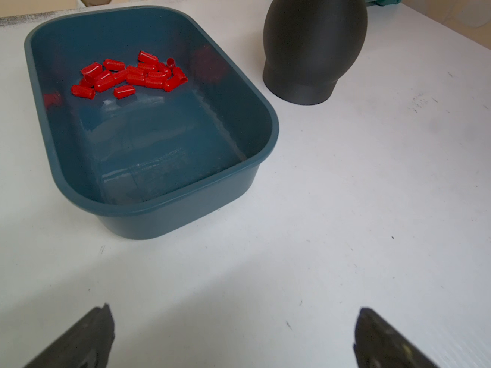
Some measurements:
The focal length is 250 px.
**Question:** Under 0.3 meters from my fingertips to the blue tray at x=153, y=157?
A. No B. Yes
**Answer:** B. Yes

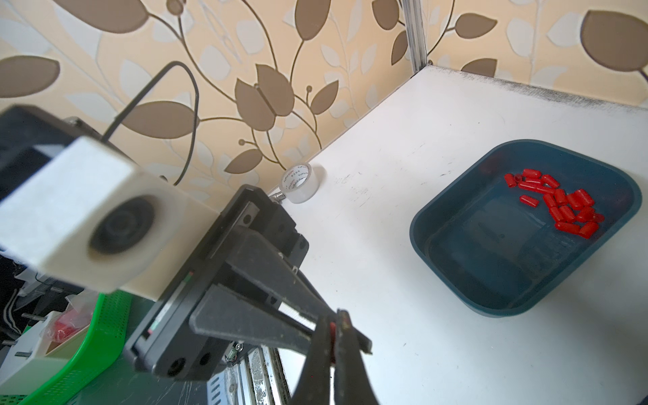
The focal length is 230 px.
**Question:** Under 0.9 meters from my fingertips to the blue tray at x=491, y=245?
A. Yes B. No
**Answer:** A. Yes

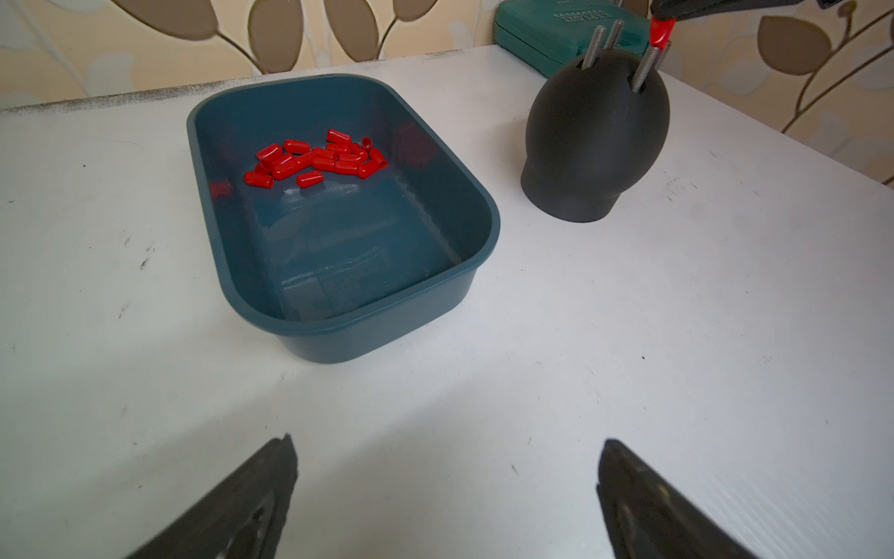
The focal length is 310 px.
**Question:** Under 0.4 meters from my fingertips to the blue tray at x=346, y=261?
A. No B. Yes
**Answer:** B. Yes

